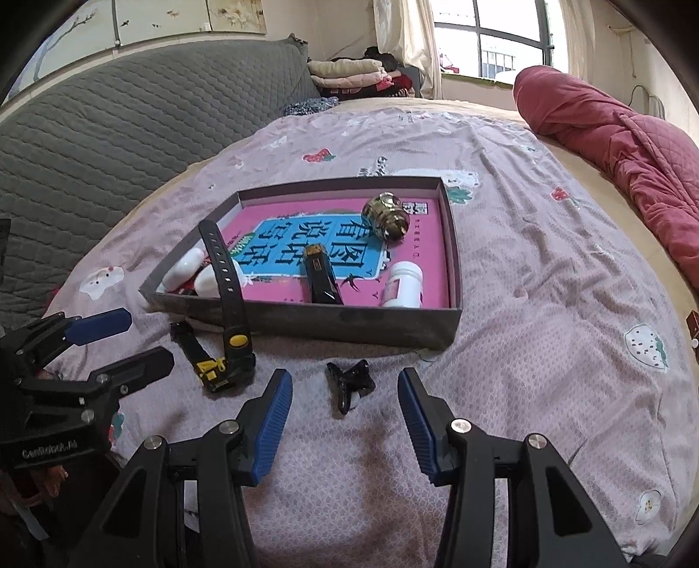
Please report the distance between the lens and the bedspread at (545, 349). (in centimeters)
It's roughly 15.1 centimeters from the lens.
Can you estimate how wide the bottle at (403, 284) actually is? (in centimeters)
Roughly 2.5 centimeters.
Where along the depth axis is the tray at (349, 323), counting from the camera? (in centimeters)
The depth is 17.3 centimeters.
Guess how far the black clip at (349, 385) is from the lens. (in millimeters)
The depth is 161 millimeters.
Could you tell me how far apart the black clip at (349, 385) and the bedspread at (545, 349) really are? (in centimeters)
My estimate is 14.2 centimeters.
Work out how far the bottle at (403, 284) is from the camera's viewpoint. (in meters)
About 0.172 meters.
